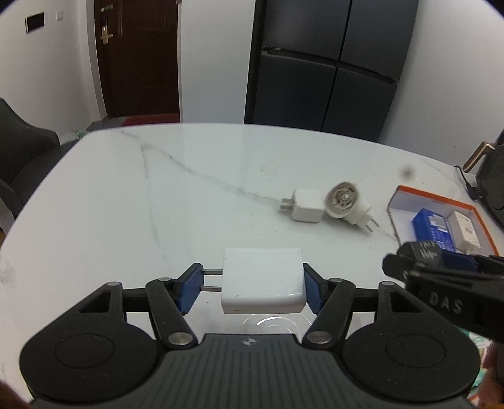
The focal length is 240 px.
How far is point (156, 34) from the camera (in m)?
1.410
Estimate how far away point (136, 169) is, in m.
0.384
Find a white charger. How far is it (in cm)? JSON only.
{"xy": [263, 283], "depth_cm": 12.7}
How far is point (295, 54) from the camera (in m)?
0.994
